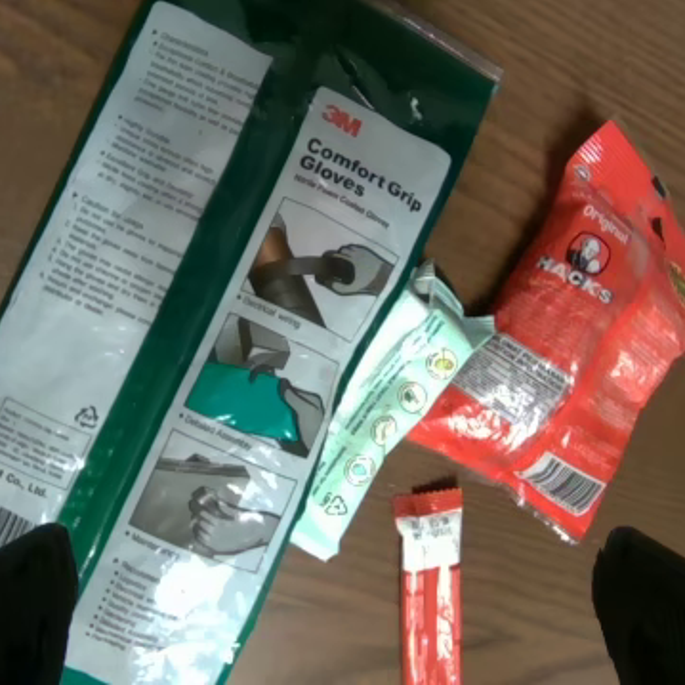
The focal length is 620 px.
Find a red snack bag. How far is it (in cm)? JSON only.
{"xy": [607, 302], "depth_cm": 26.1}
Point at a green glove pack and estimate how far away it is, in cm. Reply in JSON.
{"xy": [273, 144], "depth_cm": 23.2}
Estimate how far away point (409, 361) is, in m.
0.26
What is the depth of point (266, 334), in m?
0.23
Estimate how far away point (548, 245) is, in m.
0.27
